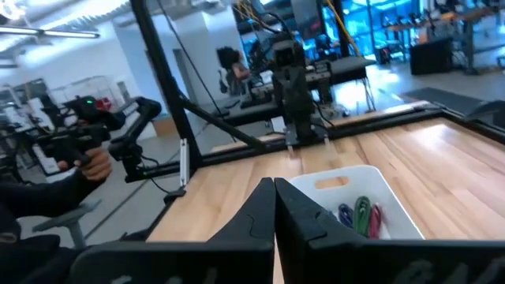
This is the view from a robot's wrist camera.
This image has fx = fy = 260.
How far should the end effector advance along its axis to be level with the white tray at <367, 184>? Around 25.1 centimetres
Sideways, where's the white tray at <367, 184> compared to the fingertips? Right by 16.9 centimetres
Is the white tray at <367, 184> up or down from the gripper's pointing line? Down
